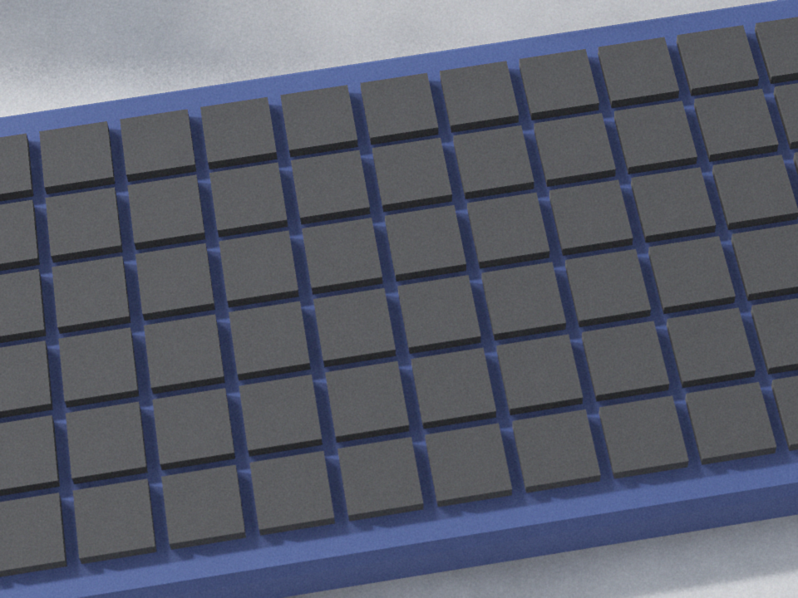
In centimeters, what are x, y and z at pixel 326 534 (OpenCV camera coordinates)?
(-1.5, 5.0, 49.0)

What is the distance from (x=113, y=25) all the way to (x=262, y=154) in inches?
2.67

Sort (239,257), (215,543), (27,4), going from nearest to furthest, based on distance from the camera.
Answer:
(215,543)
(239,257)
(27,4)

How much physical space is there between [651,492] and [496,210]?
3.03 inches

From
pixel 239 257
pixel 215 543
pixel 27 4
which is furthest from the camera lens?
pixel 27 4

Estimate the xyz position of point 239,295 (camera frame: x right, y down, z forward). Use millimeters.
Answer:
(-35, -1, 518)

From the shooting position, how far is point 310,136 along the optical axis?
21.25 inches

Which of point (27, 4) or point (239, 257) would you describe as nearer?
point (239, 257)

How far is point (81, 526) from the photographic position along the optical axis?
0.490m

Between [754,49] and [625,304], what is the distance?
3.12 inches

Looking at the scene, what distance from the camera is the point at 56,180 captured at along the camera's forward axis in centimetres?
53.6

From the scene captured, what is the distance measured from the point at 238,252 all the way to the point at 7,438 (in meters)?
0.067

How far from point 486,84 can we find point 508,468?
0.100m

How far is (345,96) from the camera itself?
1.789 feet

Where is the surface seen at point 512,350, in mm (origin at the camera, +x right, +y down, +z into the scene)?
(25, 11, 508)

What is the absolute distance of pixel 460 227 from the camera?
20.81 inches

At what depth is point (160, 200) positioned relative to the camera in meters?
0.532

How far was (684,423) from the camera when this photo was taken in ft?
1.642

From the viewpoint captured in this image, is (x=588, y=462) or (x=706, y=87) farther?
(x=706, y=87)

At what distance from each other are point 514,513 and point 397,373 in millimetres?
41

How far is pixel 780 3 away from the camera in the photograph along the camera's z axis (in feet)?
1.830

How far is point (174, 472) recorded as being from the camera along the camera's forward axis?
49.9 centimetres
